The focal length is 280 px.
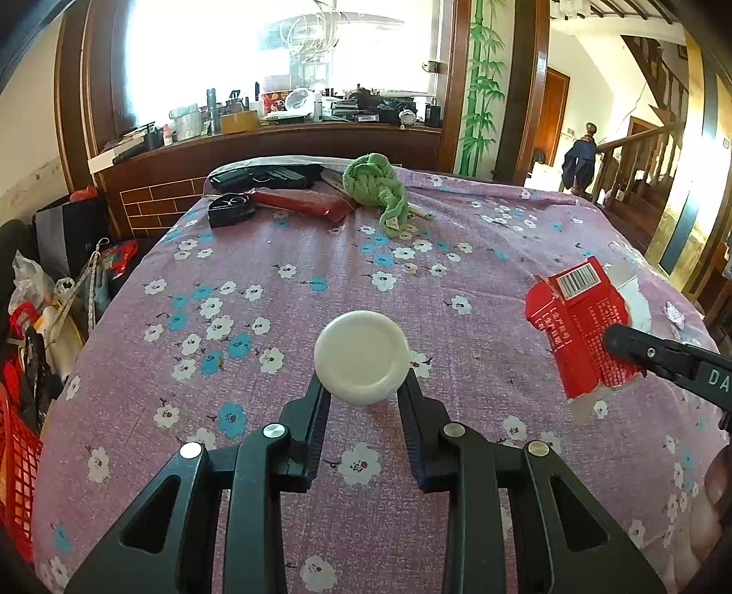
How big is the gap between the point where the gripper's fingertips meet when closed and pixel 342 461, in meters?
0.054

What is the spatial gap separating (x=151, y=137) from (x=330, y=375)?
973 millimetres

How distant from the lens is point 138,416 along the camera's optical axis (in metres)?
0.136

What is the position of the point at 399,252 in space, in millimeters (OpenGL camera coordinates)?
(37, 55, -296)

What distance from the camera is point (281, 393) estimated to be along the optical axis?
6.61 inches

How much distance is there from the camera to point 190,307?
0.220 metres

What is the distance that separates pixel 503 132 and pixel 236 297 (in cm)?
94.9

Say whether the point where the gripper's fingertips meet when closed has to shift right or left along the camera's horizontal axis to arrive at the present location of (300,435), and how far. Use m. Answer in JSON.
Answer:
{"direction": "left", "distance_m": 0.019}

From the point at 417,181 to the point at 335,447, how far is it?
440 millimetres

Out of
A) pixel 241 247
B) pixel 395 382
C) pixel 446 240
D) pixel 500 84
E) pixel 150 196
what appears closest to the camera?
pixel 395 382

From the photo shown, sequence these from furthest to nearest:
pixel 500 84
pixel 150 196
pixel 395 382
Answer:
pixel 150 196 → pixel 500 84 → pixel 395 382

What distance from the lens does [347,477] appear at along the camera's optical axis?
131mm

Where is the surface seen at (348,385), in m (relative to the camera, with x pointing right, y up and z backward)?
(-0.005, -0.027, -0.091)

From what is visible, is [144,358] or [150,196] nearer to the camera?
[144,358]

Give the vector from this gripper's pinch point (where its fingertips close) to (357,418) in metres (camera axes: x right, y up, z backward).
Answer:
(-0.004, -0.033, -0.028)

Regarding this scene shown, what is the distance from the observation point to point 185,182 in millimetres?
647

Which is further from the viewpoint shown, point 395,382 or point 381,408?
point 381,408

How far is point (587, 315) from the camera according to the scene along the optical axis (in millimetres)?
137

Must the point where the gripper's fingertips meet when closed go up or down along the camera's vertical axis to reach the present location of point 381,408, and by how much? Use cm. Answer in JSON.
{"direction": "down", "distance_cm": 2.9}

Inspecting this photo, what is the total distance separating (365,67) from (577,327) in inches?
34.46

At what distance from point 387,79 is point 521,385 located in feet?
2.854

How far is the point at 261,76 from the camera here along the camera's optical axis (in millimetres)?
581

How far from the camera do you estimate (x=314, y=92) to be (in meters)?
0.567

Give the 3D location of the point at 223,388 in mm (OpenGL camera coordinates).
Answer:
(-94, -56, -165)

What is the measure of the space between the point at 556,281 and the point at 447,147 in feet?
2.165

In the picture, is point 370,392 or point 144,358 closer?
point 370,392

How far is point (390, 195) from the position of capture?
13.07 inches
